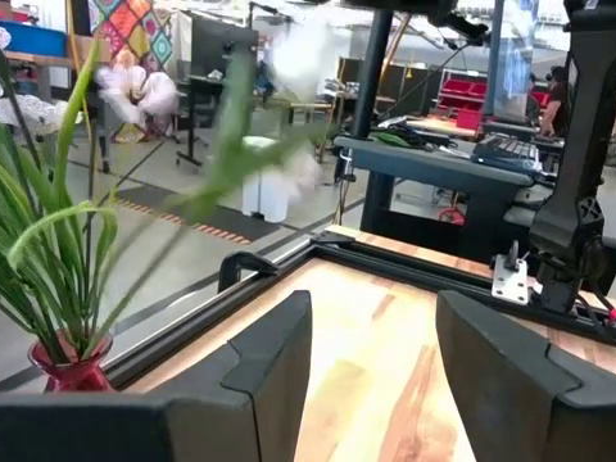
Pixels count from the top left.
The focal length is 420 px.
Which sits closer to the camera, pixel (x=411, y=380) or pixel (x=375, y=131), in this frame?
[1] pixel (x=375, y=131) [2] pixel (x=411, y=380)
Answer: 2
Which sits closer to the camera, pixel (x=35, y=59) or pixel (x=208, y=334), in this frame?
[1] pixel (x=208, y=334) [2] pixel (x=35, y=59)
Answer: 1
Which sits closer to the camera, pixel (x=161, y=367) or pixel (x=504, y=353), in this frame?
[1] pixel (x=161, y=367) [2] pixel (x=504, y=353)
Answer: 2
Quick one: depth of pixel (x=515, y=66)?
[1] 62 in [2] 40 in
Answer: 2
